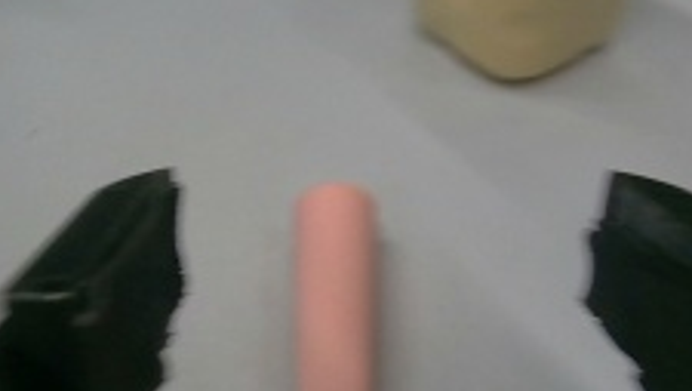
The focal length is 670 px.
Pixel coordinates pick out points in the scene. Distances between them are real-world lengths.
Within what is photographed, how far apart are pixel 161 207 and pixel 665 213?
64 mm

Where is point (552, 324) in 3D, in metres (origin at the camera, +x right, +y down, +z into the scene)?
(0.071, 0.045, 0.236)

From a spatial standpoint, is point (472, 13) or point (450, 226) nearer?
point (450, 226)

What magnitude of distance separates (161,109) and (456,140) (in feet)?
0.453

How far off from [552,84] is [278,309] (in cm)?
18.0

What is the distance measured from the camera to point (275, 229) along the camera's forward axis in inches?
10.41

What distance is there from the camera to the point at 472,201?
0.276 meters

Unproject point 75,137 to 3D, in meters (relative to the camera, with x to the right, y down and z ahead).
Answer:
(-0.124, -0.027, 0.299)

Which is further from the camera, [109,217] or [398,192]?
[398,192]

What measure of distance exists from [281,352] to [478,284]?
0.076m

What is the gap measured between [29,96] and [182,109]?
3.07 inches

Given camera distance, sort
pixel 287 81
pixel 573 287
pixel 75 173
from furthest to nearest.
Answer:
pixel 287 81 > pixel 75 173 > pixel 573 287

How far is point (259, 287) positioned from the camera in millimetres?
245

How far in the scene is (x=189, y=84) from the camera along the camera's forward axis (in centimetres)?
32.5

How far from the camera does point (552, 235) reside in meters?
0.263

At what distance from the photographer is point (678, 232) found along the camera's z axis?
0.266ft

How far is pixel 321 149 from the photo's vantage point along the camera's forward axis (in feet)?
0.970

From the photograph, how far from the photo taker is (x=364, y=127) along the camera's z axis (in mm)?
305

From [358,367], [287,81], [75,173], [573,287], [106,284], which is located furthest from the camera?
[287,81]

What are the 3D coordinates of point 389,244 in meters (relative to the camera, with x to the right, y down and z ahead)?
(0.016, 0.019, 0.260)

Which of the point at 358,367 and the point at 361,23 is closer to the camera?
the point at 358,367

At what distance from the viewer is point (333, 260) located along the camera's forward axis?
221mm
